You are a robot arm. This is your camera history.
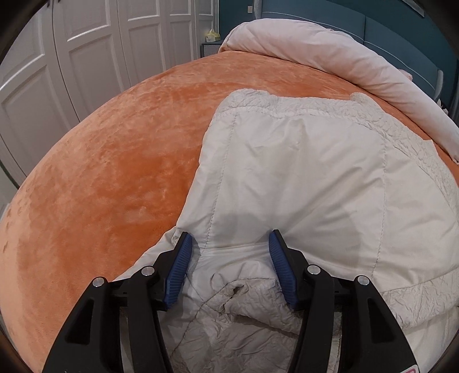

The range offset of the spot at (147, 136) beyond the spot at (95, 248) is 8 centimetres.
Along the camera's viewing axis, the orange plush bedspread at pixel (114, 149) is 17 centimetres out.
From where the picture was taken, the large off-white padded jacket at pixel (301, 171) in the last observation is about 12 centimetres away.
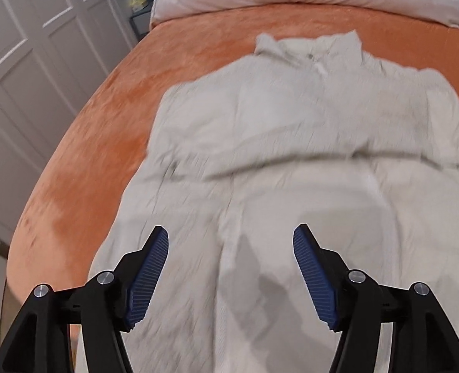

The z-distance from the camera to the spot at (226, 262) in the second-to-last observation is 10 centimetres.
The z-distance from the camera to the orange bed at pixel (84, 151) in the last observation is 41 centimetres.
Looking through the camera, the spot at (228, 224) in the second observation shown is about 23 centimetres away.
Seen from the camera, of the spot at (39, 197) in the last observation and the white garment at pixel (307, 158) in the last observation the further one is the spot at (39, 197) in the last observation.
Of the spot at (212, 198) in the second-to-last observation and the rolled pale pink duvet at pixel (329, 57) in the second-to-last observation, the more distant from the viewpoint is the rolled pale pink duvet at pixel (329, 57) in the second-to-last observation.
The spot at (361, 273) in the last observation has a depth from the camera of 7 centimetres.
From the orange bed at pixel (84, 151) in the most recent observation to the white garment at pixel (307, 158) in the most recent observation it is 41 centimetres.
